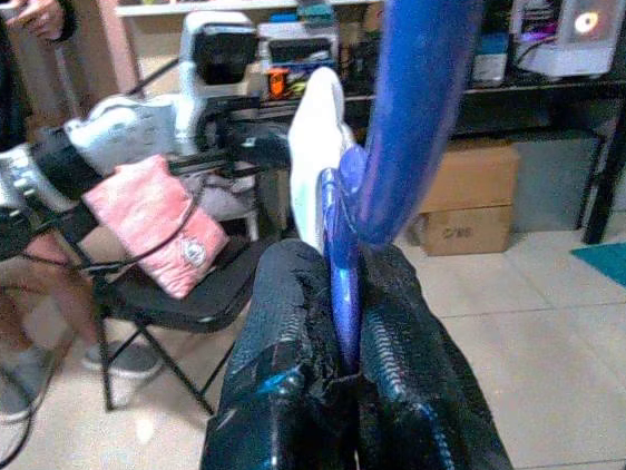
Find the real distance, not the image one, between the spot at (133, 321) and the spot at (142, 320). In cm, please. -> 1.9
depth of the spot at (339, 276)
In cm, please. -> 7.5
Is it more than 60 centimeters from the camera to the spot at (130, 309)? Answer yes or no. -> yes
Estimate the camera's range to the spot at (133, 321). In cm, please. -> 100.4
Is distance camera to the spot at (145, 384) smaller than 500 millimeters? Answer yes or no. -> no
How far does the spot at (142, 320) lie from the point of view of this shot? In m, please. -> 1.011
